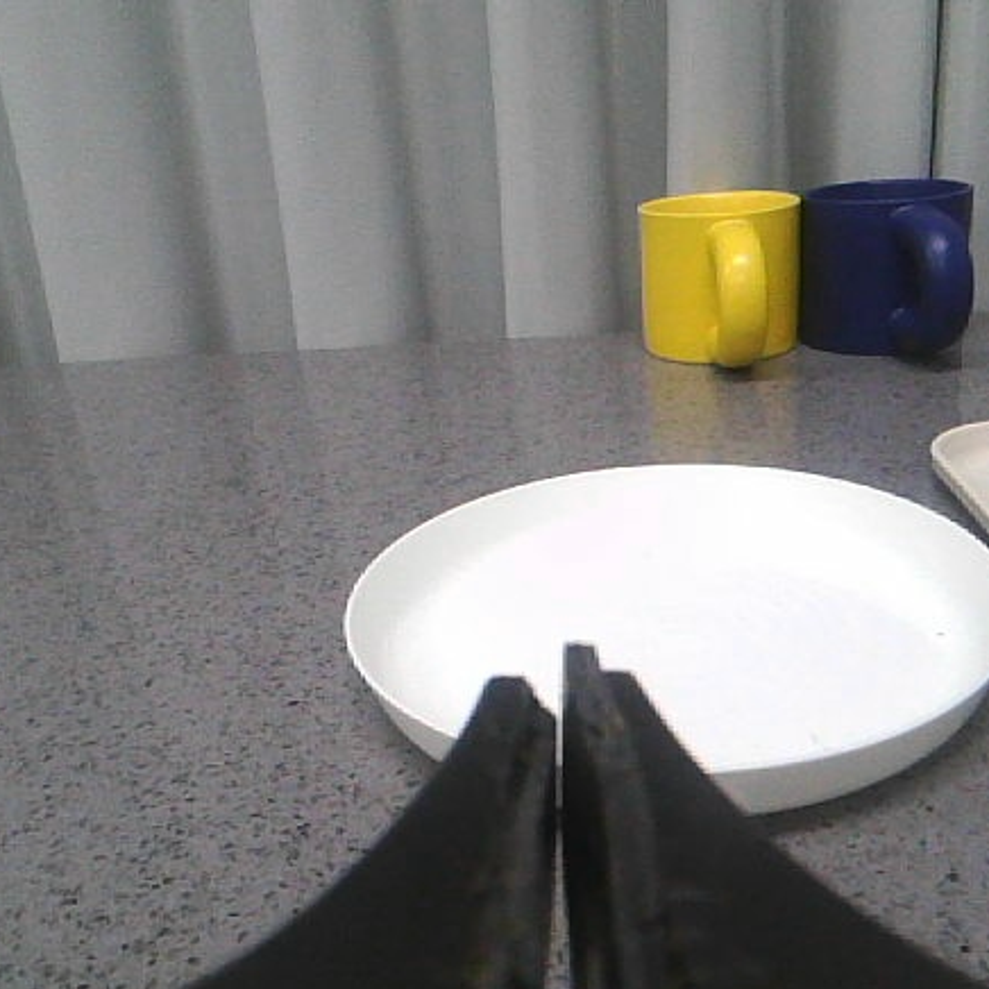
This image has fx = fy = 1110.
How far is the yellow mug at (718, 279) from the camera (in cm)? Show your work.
True span ≈ 8.2 cm
Opposite edges: (643, 279), (795, 279)
Span in pixels = 795 - 643 = 152 px
Distance from the camera = focal length × true span / span in pixels = 1110 × 8.2 / 152 = 59.9 cm
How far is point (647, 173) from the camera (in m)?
0.676
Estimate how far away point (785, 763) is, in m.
0.235
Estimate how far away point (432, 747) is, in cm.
26.7
